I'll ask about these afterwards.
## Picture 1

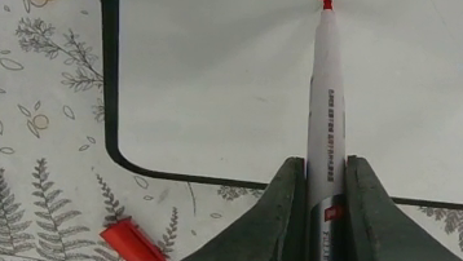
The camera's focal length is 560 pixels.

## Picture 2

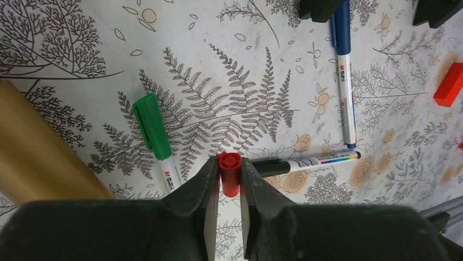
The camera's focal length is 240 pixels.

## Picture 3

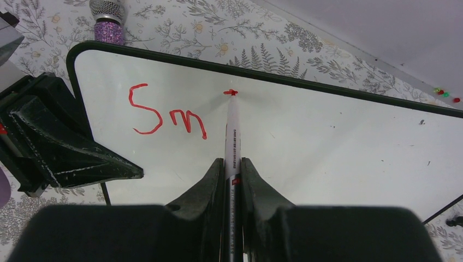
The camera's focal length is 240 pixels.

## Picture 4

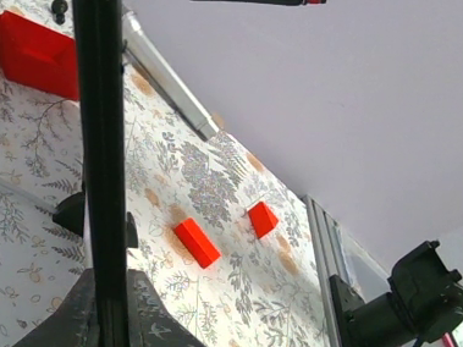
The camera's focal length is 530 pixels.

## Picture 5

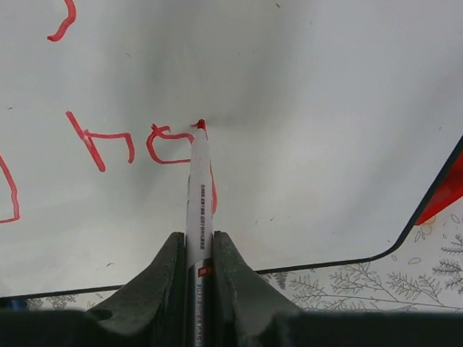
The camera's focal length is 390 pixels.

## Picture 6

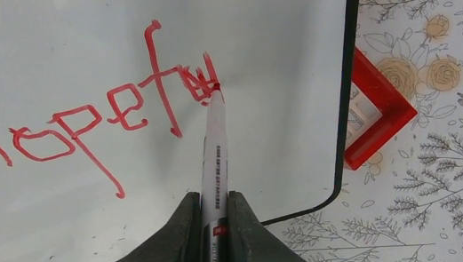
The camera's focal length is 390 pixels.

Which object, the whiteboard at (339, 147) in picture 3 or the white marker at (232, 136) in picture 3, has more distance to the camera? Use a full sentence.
Of the pair the whiteboard at (339, 147) in picture 3 and the white marker at (232, 136) in picture 3, the one farther out is the whiteboard.
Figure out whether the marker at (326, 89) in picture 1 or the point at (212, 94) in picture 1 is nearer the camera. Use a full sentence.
Of the point at (212, 94) in picture 1 and the marker at (326, 89) in picture 1, the shallower in depth is the marker at (326, 89) in picture 1.
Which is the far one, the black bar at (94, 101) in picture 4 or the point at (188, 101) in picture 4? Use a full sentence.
Between the black bar at (94, 101) in picture 4 and the point at (188, 101) in picture 4, the one lying at greater depth is the point at (188, 101) in picture 4.
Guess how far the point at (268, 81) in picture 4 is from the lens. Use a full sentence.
From where the picture was taken, the point at (268, 81) in picture 4 is about 86.6 centimetres away.
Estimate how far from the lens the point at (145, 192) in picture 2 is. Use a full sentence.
The camera sees the point at (145, 192) in picture 2 at a depth of 16.2 centimetres.
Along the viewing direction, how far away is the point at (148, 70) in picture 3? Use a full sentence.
In camera coordinates, the point at (148, 70) in picture 3 has a depth of 17.7 centimetres.
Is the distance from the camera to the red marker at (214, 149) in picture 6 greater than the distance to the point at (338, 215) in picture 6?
No.
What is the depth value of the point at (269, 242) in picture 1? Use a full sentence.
Measured from the camera, the point at (269, 242) in picture 1 is 9.0 centimetres away.
